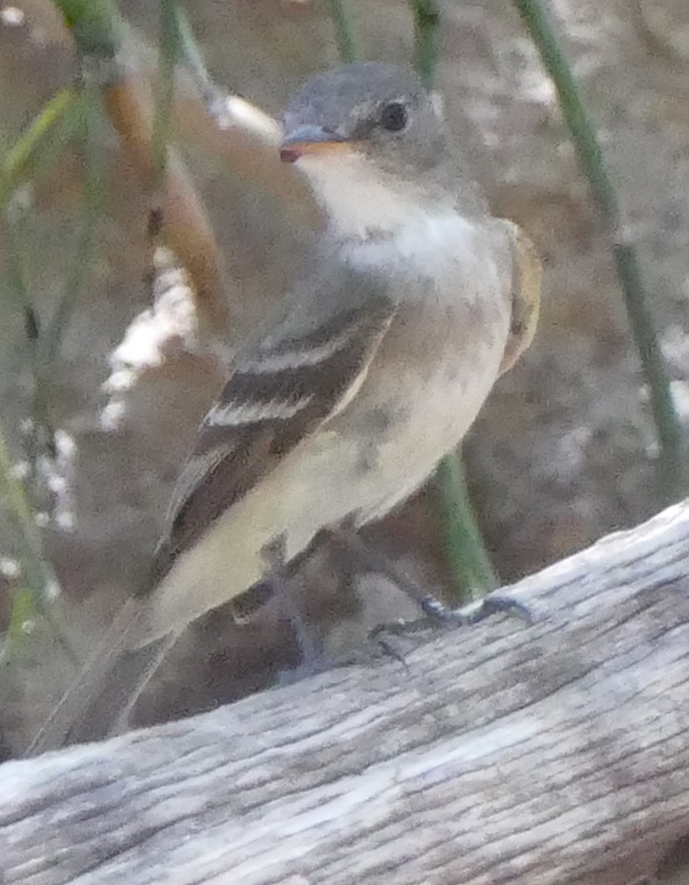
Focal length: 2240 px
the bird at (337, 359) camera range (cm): 37.0
